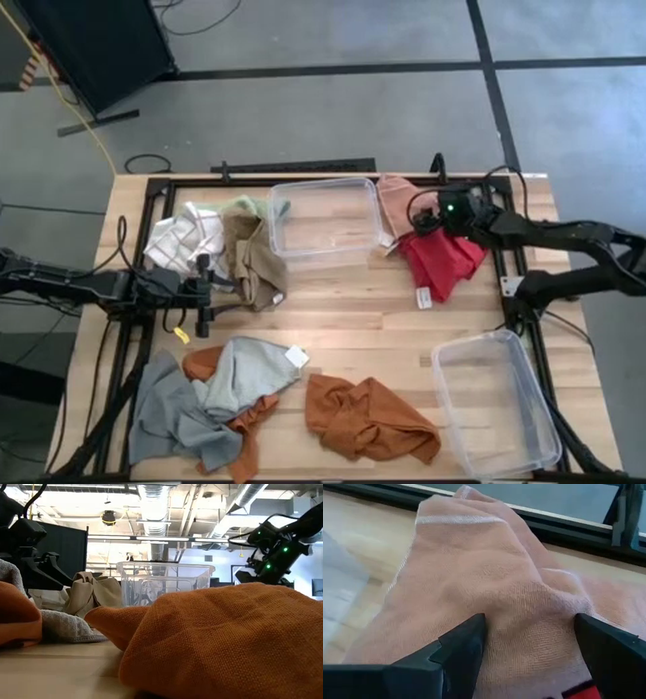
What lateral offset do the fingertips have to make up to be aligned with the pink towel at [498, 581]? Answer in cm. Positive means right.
-1.9

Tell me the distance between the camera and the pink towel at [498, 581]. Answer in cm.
11.8

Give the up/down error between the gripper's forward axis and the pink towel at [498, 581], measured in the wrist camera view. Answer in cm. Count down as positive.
-1.8

